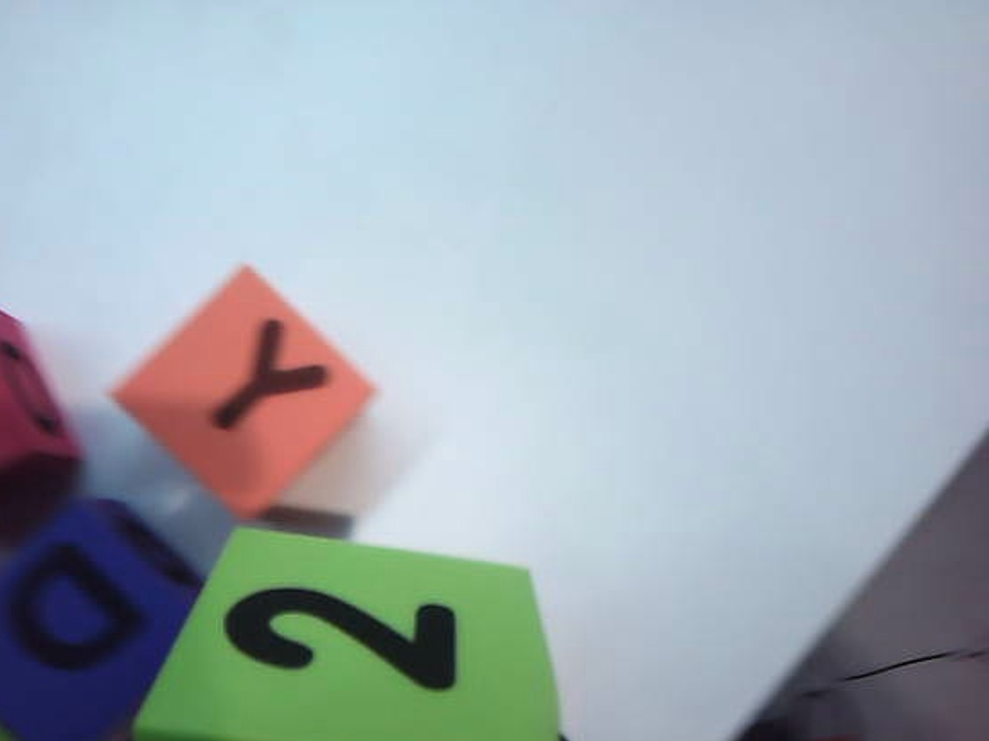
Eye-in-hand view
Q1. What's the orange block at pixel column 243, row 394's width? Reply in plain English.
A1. The real width of the orange block at pixel column 243, row 394 is roughly 4.9 centimetres.

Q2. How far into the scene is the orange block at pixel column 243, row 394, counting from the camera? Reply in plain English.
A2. The range from the camera to the orange block at pixel column 243, row 394 is 21.5 centimetres.

